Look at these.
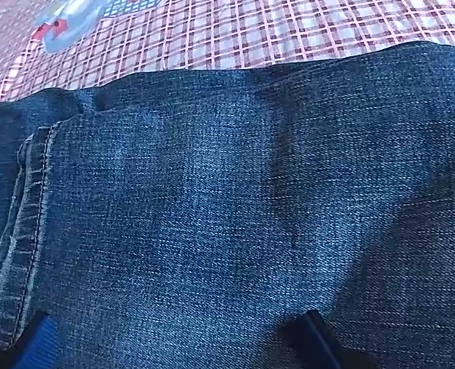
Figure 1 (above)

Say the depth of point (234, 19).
I'd estimate 7.8 inches.
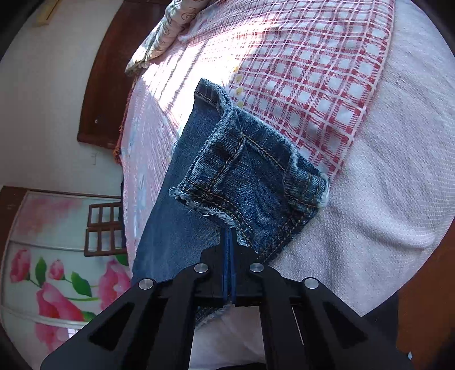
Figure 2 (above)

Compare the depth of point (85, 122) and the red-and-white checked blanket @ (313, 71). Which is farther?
Point (85, 122), it's more distant.
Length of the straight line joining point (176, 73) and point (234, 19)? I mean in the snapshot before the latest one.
Just about 2.4 inches.
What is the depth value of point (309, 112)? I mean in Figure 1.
About 5.1 inches.
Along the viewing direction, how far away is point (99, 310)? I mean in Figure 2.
Point (99, 310) sits about 35.9 inches away.
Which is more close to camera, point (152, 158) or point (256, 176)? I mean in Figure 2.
Pretty sure it's point (256, 176).
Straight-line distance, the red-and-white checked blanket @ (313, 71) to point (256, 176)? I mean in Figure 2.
roughly 3.0 inches
